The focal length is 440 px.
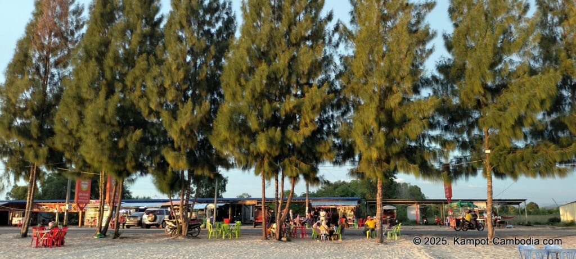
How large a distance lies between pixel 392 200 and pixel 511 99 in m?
23.6

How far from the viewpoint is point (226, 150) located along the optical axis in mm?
17484

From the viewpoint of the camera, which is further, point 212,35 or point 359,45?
point 212,35

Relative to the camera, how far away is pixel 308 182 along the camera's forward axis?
18.2 meters

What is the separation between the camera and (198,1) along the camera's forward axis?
67.8 ft

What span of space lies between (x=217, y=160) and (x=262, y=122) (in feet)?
12.7

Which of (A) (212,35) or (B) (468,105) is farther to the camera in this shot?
(A) (212,35)

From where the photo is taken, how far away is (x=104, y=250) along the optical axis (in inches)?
569

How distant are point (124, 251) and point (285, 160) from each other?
6696 millimetres

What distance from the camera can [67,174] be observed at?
22266 millimetres

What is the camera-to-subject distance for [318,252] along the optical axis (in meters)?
14.1

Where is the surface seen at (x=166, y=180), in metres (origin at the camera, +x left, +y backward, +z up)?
(5.31, -19.48, -2.22)

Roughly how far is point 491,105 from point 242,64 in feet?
32.2

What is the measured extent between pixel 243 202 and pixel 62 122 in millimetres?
23268

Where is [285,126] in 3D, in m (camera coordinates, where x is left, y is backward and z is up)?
(0.10, -17.89, 0.11)

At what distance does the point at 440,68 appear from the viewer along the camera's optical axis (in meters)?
18.6

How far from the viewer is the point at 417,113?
16.3 meters

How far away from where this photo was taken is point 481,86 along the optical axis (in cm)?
1698

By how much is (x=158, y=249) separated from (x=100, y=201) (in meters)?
8.20

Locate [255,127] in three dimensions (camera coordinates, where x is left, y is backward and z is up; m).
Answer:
(1.22, -16.80, 0.09)
